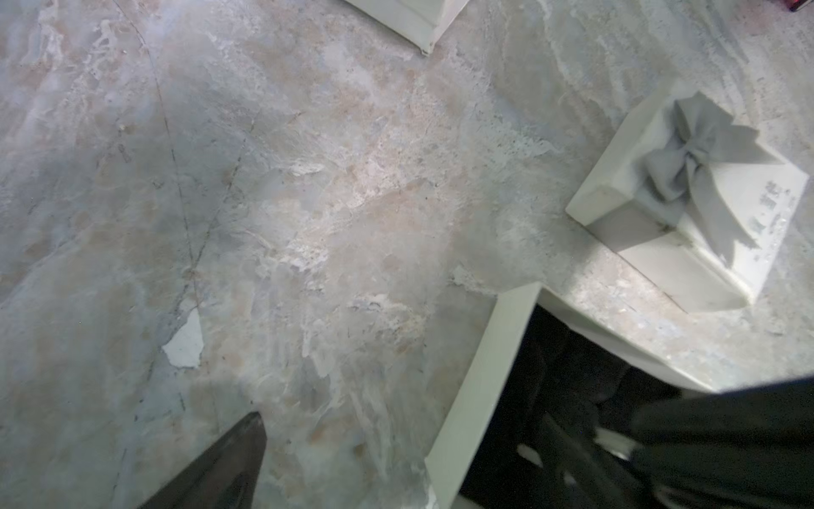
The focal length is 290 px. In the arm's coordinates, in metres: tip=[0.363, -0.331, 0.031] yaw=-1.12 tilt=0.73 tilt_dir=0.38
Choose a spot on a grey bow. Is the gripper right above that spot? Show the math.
Grey bow: pixel (722, 142)
Where the gripper would land: (398, 406)
Gap right in the picture ≈ 0.139 m
Gap up in the picture ≈ 0.102 m
Picture right, in the arm's axes = (cos(yaw), sin(yaw)) = (cos(-1.12), sin(-1.12)) = (0.436, -0.900)
Picture up, in the arm's axes = (-sin(yaw), cos(yaw)) = (0.900, 0.436)
Move = gap right * picture right + gap up * picture up = 0.139 * (0.436, -0.900) + 0.102 * (0.900, 0.436) = (0.152, -0.081) m
Goal = tip + move = (0.363, -0.331) + (0.152, -0.081) = (0.515, -0.412) m
Distance to move = sqrt(0.152^2 + (-0.081)^2) = 0.172 m
Lined up (within 0.02 m)? 0.172 >= 0.02, so no
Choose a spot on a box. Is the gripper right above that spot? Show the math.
Box: pixel (620, 213)
Where the gripper would land: (398, 406)
Gap right in the picture ≈ 0.096 m
Gap up in the picture ≈ 0.074 m
Picture right, in the arm's axes = (cos(yaw), sin(yaw)) = (cos(-1.12), sin(-1.12)) = (0.436, -0.900)
Picture up, in the arm's axes = (-sin(yaw), cos(yaw)) = (0.900, 0.436)
Move = gap right * picture right + gap up * picture up = 0.096 * (0.436, -0.900) + 0.074 * (0.900, 0.436) = (0.108, -0.054) m
Goal = tip + move = (0.363, -0.331) + (0.108, -0.054) = (0.471, -0.385) m
Distance to move = sqrt(0.108^2 + (-0.054)^2) = 0.121 m
Lined up (within 0.02 m)? 0.121 >= 0.02, so no
